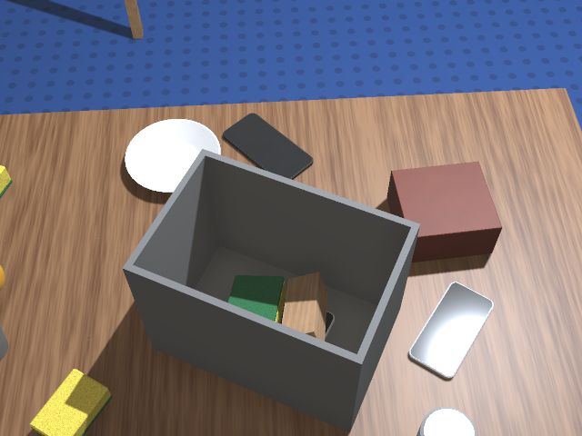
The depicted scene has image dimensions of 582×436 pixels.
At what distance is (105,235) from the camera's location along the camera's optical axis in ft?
3.785

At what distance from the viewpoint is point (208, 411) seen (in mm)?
989

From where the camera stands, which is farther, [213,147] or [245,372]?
[213,147]

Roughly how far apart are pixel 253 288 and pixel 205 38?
1.521 m

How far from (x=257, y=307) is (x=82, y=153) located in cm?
45.6

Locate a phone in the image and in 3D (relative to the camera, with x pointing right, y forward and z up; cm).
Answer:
[451,330], at (22.8, 104.6, -16.0)

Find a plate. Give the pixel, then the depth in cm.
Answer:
(167, 153), 124.4 cm

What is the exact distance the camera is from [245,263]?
3.668 feet

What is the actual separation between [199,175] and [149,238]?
123 mm

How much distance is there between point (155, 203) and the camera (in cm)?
118.8

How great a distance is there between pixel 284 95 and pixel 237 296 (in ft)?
4.247

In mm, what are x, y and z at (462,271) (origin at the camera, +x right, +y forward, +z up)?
(259, 1111, -80)

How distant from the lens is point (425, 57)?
2.323 m

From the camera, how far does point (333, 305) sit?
107.6 cm

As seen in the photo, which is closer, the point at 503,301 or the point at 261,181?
the point at 261,181

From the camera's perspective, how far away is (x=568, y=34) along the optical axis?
2.380m

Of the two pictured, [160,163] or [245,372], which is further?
[160,163]

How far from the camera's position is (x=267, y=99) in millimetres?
2225

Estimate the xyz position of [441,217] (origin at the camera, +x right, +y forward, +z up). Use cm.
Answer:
(22.1, 108.1, 0.1)
